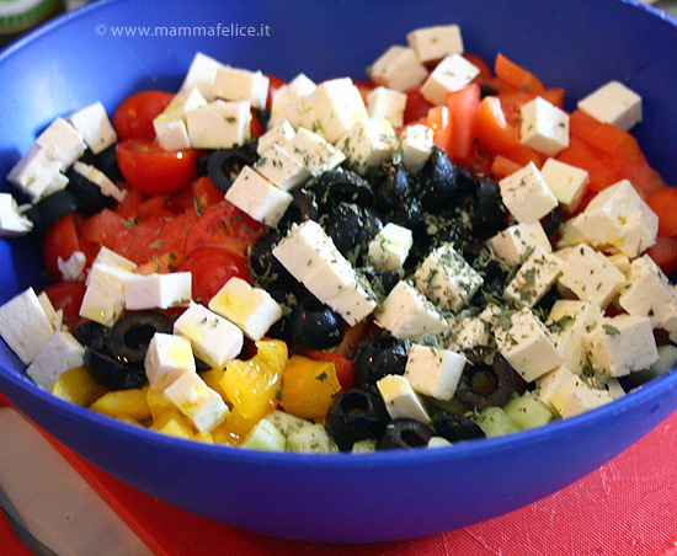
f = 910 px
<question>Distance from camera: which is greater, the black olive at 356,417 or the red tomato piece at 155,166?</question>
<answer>red tomato piece</answer>
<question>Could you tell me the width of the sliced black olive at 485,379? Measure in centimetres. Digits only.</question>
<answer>1.5</answer>
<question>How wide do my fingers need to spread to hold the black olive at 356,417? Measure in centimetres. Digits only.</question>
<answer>1.5</answer>
